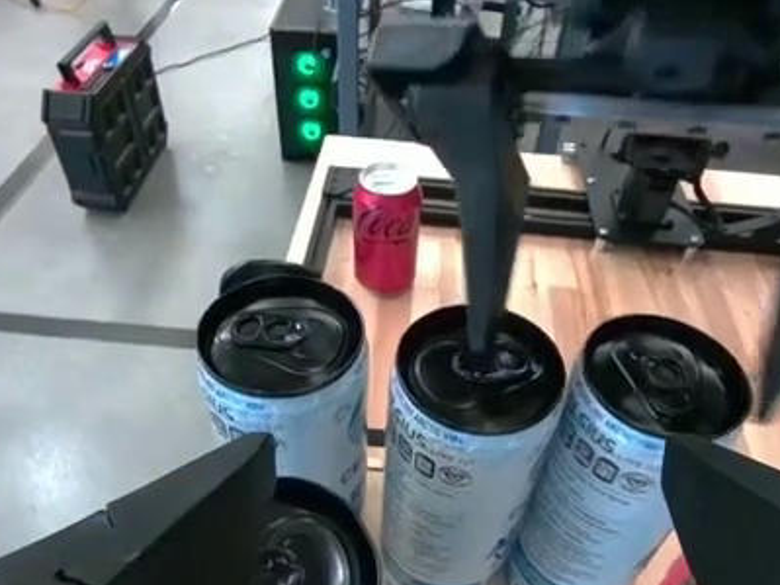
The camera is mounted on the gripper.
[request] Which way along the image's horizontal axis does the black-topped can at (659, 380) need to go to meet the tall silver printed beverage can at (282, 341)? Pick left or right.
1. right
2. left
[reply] 2
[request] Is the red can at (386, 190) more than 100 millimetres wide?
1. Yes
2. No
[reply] 2
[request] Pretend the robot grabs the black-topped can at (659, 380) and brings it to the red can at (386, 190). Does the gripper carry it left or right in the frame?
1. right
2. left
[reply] 2
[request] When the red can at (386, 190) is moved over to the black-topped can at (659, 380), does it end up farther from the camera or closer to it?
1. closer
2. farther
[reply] 1
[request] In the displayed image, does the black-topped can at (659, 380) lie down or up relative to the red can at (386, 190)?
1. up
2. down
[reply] 2
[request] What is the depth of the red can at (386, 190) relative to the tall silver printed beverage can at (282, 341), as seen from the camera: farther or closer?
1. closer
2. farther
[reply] 2
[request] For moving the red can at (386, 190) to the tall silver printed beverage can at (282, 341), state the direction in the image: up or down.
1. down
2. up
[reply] 1
